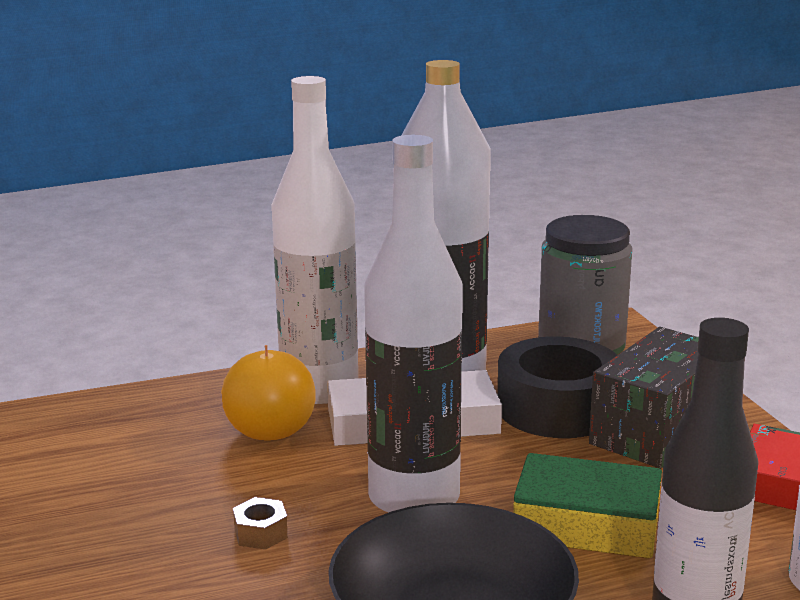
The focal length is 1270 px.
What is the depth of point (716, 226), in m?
3.62
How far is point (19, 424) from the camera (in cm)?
116.4
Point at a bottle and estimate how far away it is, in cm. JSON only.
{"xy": [709, 478], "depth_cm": 80.1}
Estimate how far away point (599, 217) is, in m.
1.28
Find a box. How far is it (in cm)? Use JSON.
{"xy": [643, 395], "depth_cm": 106.8}
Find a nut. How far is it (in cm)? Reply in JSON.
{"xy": [260, 523], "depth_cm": 97.2}
